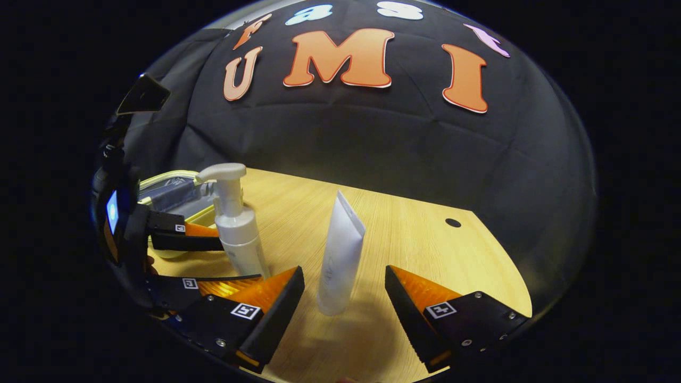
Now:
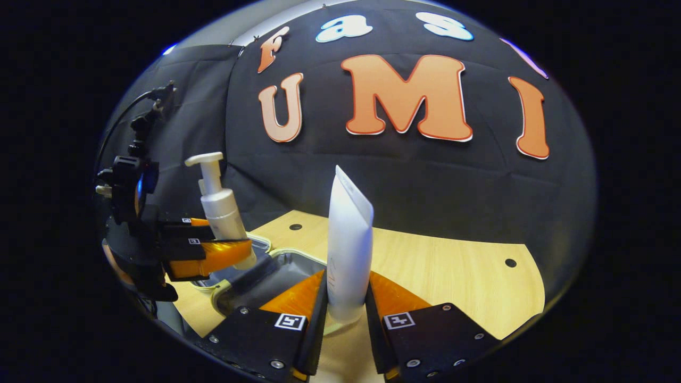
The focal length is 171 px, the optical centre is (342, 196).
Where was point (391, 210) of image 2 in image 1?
[316, 156]
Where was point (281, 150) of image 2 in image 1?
[232, 107]
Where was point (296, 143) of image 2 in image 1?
[244, 100]
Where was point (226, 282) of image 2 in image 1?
[154, 197]
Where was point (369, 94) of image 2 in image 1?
[306, 57]
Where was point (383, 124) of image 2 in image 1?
[312, 77]
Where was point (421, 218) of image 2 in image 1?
[344, 164]
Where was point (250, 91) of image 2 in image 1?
[222, 63]
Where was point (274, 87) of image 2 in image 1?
[240, 58]
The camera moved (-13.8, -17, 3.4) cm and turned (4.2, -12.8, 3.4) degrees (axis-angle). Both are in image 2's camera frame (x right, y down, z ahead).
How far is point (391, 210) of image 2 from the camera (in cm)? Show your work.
Same point in image 1: (316, 156)
Lens distortion: too large to triangulate
Depth ≈ 56.8 cm
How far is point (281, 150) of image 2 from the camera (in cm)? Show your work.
Same point in image 1: (232, 107)
Lens distortion: too large to triangulate
Depth ≈ 64.9 cm
